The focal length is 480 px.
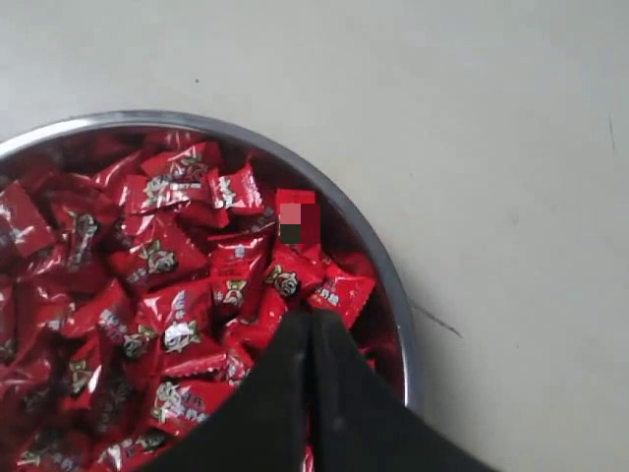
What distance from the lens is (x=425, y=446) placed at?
0.064 m

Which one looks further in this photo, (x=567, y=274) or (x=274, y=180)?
(x=567, y=274)

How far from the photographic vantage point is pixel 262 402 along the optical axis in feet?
0.250

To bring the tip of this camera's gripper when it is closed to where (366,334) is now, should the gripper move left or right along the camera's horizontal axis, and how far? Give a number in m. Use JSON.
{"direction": "right", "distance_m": 0.025}

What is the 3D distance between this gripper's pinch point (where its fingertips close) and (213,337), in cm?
10.0

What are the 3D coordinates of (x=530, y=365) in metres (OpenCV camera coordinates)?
(0.107, 0.074, 0.241)

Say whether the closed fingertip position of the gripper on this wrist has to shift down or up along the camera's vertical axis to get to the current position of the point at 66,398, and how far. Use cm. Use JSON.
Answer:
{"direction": "down", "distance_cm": 4.0}

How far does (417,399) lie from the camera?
0.635ft

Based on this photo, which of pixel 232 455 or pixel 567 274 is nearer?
pixel 232 455

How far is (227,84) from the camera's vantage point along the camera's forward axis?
287mm

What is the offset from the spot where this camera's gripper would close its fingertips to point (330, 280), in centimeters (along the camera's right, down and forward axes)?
(0.9, -0.2, 10.3)

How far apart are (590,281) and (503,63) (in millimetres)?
146

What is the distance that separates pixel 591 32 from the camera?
33.2 cm

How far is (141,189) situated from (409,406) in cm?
15.2

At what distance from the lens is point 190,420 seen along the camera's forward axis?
0.188 metres

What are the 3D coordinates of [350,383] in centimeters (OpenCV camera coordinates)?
(0.6, 2.9, 8.2)

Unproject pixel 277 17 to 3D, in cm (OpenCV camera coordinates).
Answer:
(-2.2, -12.6, 31.0)

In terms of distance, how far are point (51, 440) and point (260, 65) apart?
219 millimetres

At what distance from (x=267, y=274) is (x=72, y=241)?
0.085 m

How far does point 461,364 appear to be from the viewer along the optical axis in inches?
9.40

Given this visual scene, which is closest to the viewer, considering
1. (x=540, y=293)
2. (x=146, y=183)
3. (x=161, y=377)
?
(x=161, y=377)

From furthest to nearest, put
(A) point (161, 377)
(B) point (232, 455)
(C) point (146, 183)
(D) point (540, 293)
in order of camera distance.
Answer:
(D) point (540, 293)
(C) point (146, 183)
(A) point (161, 377)
(B) point (232, 455)

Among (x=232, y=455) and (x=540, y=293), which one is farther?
(x=540, y=293)

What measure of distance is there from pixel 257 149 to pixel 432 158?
0.109 m

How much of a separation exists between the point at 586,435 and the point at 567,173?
141 mm

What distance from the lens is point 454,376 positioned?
0.775ft

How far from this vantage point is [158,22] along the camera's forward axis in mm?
299
